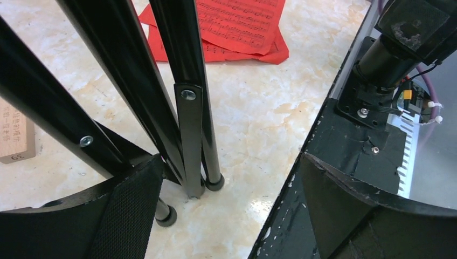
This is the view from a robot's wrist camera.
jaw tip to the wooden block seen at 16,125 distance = 9.0 inches
